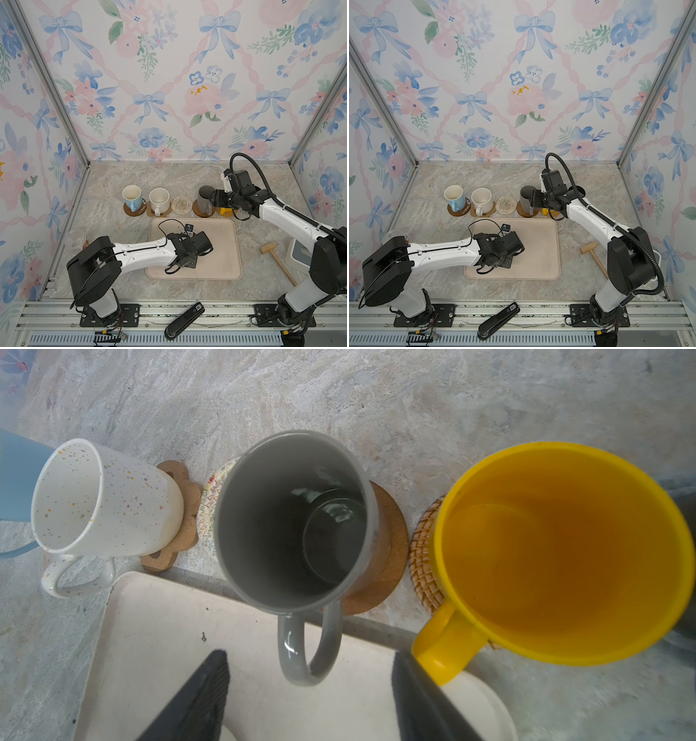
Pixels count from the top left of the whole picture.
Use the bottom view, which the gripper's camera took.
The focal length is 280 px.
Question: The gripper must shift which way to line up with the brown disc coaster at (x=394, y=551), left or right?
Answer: right

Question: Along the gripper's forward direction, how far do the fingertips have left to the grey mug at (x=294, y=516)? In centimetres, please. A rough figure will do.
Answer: 13

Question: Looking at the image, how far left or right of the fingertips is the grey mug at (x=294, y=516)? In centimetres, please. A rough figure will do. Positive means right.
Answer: -1

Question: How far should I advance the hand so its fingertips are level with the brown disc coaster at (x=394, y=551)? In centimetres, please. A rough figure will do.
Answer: 12

